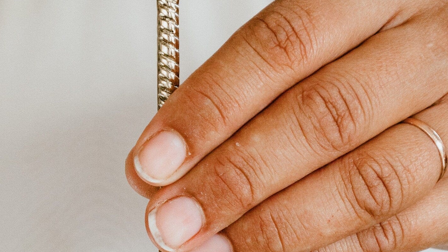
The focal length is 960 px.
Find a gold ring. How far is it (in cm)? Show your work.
Location: (433, 139)
Opposite edges: (413, 116), (447, 164)
Size in the image = √((447 - 413)² + (164 - 116)²) = 59 px
Real size ≈ 1.3 cm
Distance from the camera = focal length · real size / size in the image = 960 · 1.3 / 59 = 21.2 cm
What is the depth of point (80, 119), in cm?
26.8
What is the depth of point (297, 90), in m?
0.202
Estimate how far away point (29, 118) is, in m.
0.267
